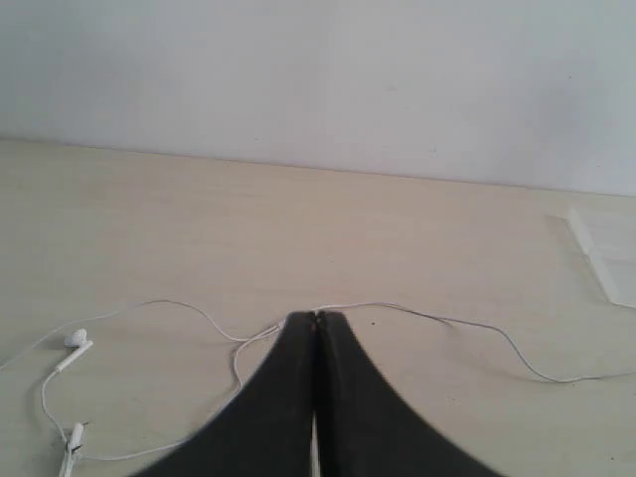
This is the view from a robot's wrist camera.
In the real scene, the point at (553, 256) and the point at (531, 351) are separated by 18.3 cm, point to point.
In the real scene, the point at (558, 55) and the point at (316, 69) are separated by 31.6 cm, point to point.
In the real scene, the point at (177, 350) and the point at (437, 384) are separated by 20.2 cm, point to point.
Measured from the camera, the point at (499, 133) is 69.7 cm away.
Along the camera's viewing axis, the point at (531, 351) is 42.4 cm out.
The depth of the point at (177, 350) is 37.7 cm.
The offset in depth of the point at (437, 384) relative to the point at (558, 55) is -26.5 cm.
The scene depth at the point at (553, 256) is 56.8 cm.
